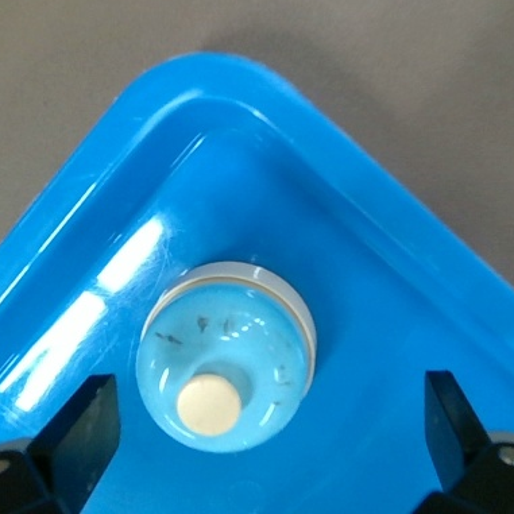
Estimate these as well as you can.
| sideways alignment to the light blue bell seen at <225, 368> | 0.014 meters to the left. |
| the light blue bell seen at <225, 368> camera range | 0.162 meters. |
